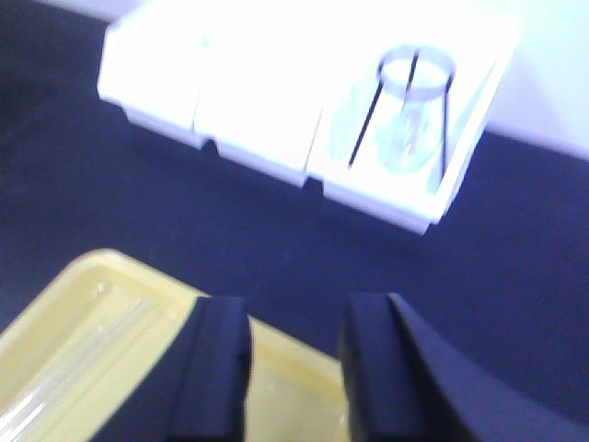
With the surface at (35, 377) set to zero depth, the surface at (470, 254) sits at 3 in.
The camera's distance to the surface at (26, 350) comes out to 17 in.
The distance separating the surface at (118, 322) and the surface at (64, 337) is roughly 2 in.
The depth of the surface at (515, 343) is 17 in.
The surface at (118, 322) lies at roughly 18 in from the camera.
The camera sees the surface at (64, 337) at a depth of 18 in.
